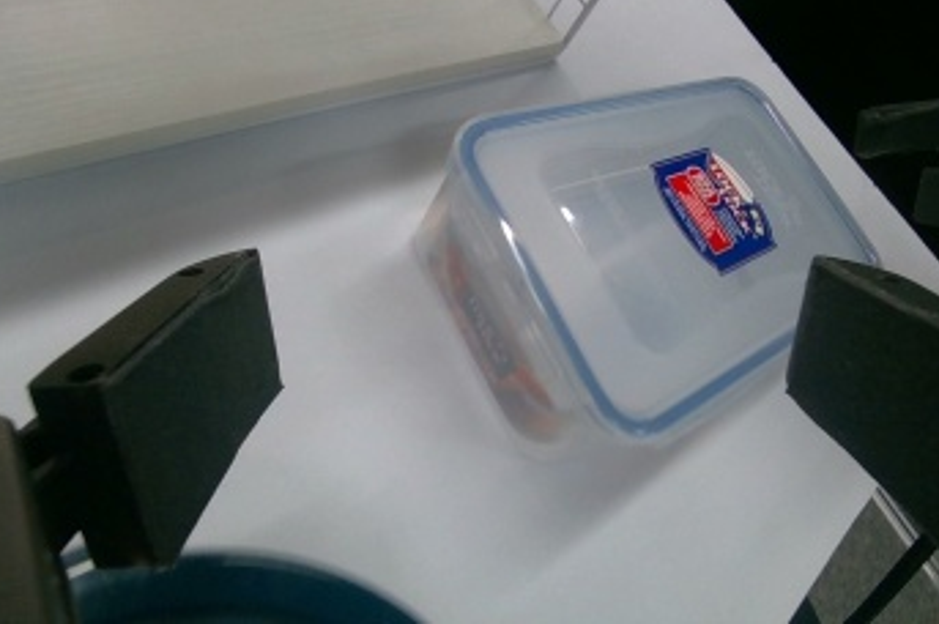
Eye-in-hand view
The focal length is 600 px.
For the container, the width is 0.123 meters.
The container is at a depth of 0.207 meters.
